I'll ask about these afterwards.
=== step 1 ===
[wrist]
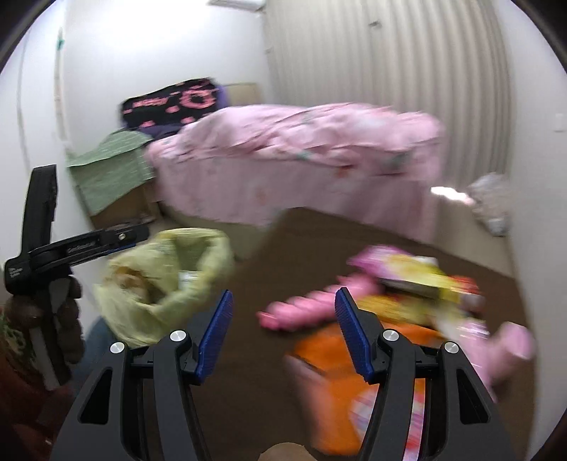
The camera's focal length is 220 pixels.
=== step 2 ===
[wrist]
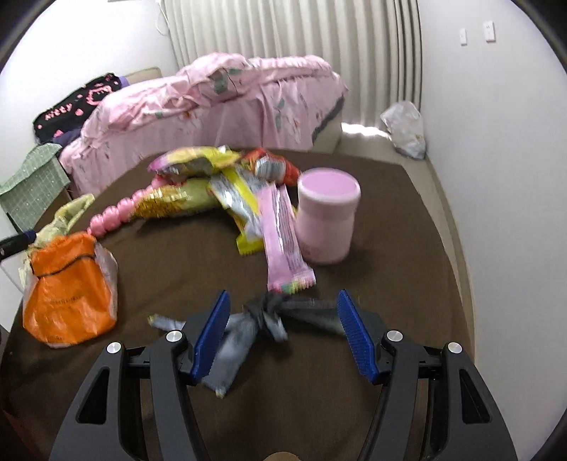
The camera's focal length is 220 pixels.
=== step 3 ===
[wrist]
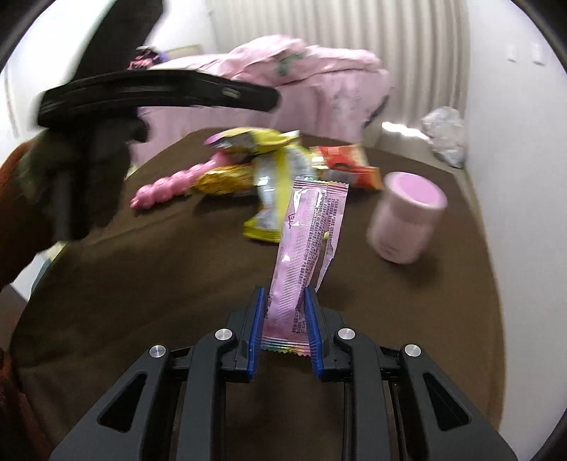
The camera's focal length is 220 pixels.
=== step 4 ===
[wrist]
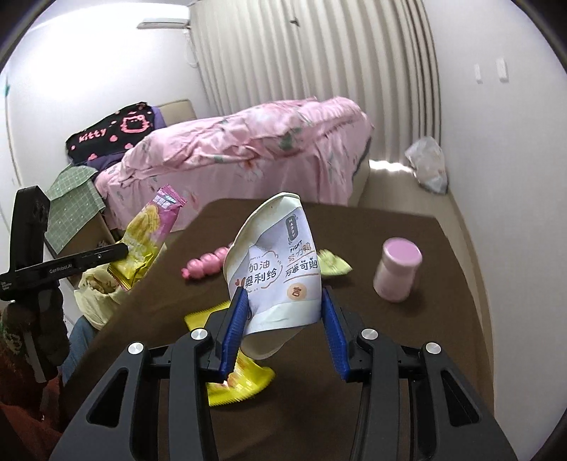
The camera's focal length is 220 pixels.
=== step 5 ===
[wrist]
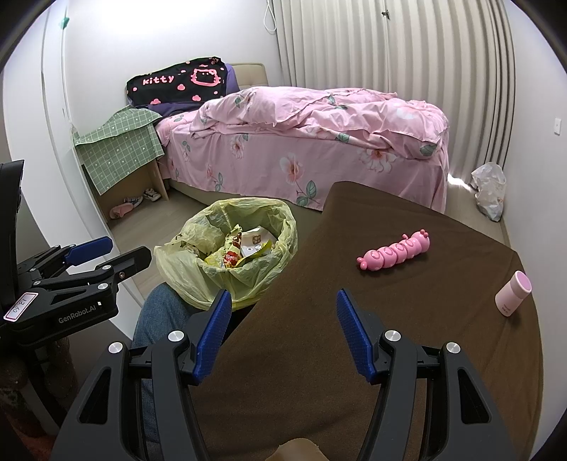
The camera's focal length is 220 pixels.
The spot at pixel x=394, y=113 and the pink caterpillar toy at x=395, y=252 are 40 cm apart.
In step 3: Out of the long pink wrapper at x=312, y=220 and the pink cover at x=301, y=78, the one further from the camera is the pink cover.
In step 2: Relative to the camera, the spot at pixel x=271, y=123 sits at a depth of 47 cm.
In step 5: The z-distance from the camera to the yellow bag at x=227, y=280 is 33 cm.
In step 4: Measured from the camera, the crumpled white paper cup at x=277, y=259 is 13 cm away.
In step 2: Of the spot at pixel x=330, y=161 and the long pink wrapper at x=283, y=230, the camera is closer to the long pink wrapper at x=283, y=230.
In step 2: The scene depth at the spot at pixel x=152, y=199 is 22 cm.
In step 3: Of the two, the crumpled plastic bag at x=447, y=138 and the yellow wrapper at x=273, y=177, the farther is the crumpled plastic bag.
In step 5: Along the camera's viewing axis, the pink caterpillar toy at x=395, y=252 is 30 cm out.
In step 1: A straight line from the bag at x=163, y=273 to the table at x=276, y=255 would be 25 cm long.
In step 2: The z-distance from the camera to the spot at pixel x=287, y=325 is 15 cm.
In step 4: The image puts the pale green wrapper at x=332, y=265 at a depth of 29 cm.
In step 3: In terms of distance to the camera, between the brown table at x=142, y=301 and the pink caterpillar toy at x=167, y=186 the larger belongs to the pink caterpillar toy.
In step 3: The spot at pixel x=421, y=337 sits 13 cm from the camera.
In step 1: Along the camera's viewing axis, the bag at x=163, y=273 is 40 cm out.
